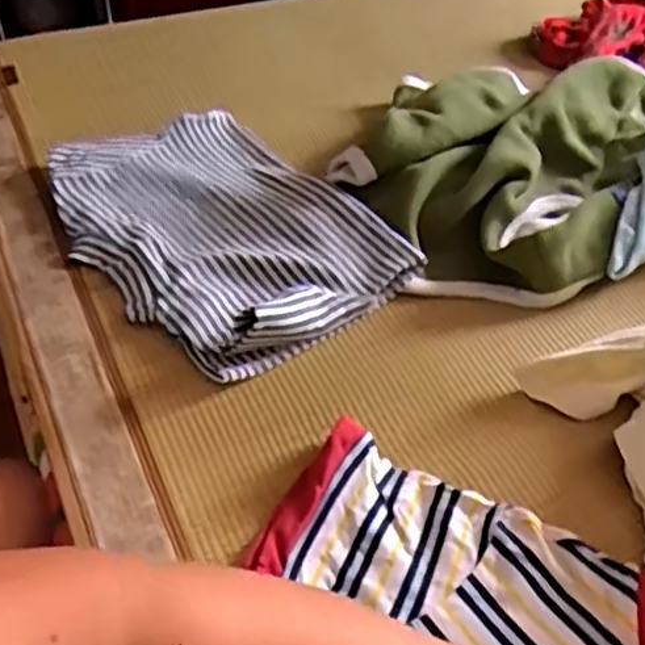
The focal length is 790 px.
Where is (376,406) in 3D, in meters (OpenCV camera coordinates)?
(0.039, 0.061, 0.568)

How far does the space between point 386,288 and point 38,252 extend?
0.290 meters

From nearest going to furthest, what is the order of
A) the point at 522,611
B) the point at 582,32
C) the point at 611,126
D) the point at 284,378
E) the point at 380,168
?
the point at 522,611 → the point at 284,378 → the point at 380,168 → the point at 611,126 → the point at 582,32

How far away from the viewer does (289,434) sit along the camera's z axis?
1.812 feet

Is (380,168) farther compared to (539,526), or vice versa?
(380,168)

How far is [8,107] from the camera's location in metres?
0.802

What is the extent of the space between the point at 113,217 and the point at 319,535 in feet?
1.098

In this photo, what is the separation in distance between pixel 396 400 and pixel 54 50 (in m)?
0.613

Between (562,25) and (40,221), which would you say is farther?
(562,25)

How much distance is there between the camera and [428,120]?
0.695 metres

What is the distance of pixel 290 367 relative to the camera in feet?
1.936

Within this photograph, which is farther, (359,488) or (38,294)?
(38,294)

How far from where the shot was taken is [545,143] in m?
0.736

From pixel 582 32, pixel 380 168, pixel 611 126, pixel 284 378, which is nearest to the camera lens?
pixel 284 378

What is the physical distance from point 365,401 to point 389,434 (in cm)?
3.1

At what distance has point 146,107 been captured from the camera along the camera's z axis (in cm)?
101.1

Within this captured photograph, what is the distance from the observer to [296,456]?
54.2 centimetres

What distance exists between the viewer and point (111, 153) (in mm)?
723

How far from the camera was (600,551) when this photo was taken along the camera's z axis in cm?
48.1

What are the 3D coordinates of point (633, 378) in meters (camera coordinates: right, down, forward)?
(0.221, 0.040, 0.553)

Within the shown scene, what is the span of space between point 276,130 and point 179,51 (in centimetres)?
17.7

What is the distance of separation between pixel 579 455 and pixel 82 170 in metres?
0.481

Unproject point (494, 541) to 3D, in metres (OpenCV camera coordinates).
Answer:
(0.107, 0.136, 0.487)
